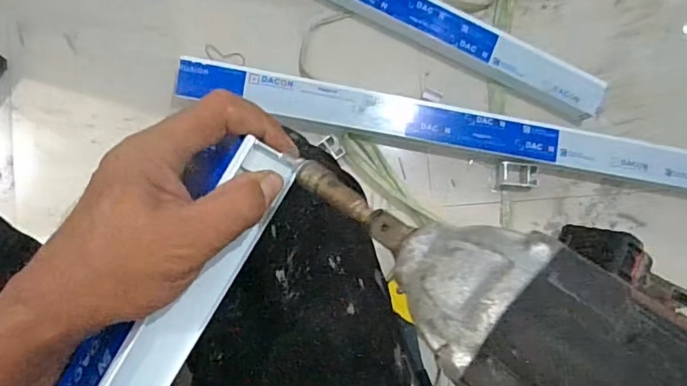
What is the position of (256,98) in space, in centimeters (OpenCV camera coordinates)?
(-12.5, -13.5, 73.2)

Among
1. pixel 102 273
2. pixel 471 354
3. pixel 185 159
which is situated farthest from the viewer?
pixel 185 159

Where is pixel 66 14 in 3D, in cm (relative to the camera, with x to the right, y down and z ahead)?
(-38.8, -24.9, 71.8)

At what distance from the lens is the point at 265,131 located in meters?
0.27

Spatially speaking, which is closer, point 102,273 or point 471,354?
point 471,354

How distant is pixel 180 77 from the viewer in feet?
2.37

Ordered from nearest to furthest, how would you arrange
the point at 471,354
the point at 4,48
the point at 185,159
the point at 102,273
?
the point at 471,354, the point at 102,273, the point at 185,159, the point at 4,48

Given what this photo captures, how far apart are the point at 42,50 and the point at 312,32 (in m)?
0.38

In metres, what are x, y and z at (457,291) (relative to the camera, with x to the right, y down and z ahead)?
(0.038, 0.033, 0.166)

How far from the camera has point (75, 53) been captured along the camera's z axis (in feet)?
2.37

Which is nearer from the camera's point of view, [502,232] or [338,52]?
[502,232]

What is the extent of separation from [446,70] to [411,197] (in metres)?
0.20

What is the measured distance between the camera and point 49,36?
0.72 m

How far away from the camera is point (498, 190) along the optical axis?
797 millimetres

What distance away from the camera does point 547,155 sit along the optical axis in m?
0.79

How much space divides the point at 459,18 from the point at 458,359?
28.01 inches

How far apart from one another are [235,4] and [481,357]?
2.387 ft

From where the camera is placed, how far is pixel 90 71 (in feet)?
2.39

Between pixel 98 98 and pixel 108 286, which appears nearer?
pixel 108 286

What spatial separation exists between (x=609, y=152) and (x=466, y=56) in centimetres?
26.7

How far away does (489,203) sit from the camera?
2.622ft

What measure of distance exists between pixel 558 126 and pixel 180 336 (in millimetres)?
686

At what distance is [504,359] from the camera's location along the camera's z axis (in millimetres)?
152
